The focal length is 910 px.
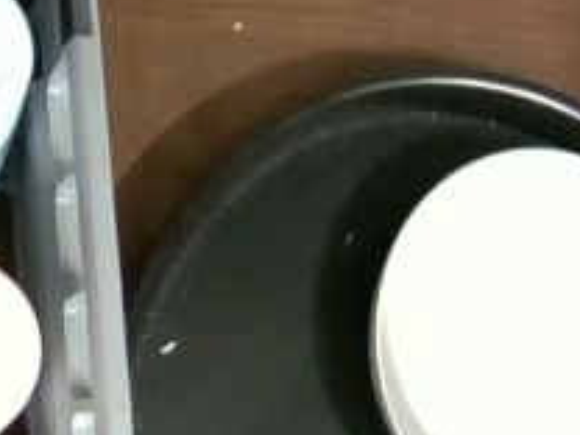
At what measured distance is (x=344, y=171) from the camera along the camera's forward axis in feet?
1.45

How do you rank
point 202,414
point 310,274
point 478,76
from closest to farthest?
1. point 202,414
2. point 310,274
3. point 478,76

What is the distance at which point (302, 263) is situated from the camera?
1.388 feet

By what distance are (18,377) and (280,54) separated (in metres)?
0.24

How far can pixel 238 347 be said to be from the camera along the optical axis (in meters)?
0.40

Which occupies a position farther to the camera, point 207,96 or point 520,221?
point 520,221

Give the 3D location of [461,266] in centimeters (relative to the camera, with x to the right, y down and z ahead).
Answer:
(7.8, 2.4, 45.8)

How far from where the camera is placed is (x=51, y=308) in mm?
321

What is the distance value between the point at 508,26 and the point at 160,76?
19.4cm

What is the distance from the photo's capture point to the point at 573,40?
0.53 metres

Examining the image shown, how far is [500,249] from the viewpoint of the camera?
46.9 cm

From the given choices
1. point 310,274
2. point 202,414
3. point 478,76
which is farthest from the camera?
point 478,76

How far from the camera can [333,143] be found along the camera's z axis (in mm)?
443

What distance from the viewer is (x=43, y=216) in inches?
12.81

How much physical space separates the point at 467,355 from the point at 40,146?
23.0cm

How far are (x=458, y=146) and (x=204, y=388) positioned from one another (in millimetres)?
178

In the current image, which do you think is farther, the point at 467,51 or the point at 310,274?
the point at 467,51

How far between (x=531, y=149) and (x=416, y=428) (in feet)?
0.49

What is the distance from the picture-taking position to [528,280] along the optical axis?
0.47 m

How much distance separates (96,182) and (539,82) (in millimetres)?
296

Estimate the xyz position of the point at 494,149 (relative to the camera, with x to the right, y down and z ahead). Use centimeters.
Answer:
(9.6, -3.1, 48.2)

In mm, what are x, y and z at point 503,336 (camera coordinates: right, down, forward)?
(98, 58, 460)
